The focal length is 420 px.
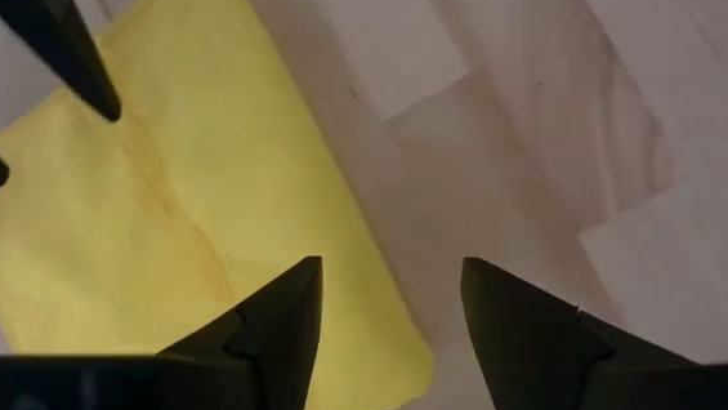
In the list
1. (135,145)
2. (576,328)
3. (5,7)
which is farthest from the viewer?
(135,145)

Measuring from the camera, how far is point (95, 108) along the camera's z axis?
0.134m

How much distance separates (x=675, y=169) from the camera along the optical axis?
161 mm

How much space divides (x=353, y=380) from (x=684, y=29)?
185 millimetres

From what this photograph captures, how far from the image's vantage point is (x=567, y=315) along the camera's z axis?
7.2cm

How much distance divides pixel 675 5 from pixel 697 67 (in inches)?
0.98

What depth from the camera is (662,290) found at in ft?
0.537

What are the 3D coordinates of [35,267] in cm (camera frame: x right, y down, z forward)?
(-16.9, 3.2, 21.2)

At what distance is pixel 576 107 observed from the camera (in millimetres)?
165

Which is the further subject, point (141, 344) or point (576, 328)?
point (141, 344)

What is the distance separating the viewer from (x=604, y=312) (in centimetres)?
16.8

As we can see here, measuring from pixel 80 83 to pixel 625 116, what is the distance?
192 mm

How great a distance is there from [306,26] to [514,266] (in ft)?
0.446

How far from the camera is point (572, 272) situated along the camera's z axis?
16.9 cm

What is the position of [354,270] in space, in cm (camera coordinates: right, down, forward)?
(-0.4, 2.6, 16.7)

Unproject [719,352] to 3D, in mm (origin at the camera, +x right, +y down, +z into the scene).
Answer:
(139, 58, 161)

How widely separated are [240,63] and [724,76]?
0.189m

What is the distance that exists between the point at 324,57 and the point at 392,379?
0.447 feet

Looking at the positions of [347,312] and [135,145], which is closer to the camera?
[347,312]

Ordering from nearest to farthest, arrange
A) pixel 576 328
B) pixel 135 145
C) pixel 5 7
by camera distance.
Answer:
pixel 576 328
pixel 5 7
pixel 135 145

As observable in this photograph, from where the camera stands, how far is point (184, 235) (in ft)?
0.636

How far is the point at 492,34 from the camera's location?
0.169m

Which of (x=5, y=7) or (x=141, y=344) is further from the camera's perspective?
(x=141, y=344)
